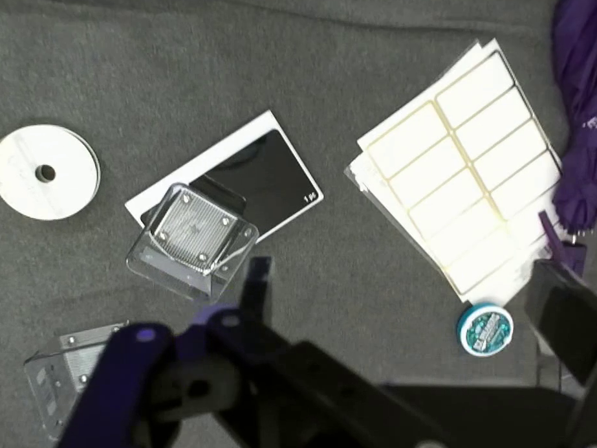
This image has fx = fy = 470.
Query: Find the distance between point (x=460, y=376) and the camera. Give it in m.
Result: 0.695 m
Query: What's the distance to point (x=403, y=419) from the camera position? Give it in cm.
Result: 7.4 cm
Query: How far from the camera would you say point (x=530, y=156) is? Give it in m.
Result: 0.635 m
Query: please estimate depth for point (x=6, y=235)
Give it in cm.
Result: 53.5 cm
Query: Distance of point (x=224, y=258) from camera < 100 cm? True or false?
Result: True
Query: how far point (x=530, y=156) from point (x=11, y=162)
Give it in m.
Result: 0.624 m
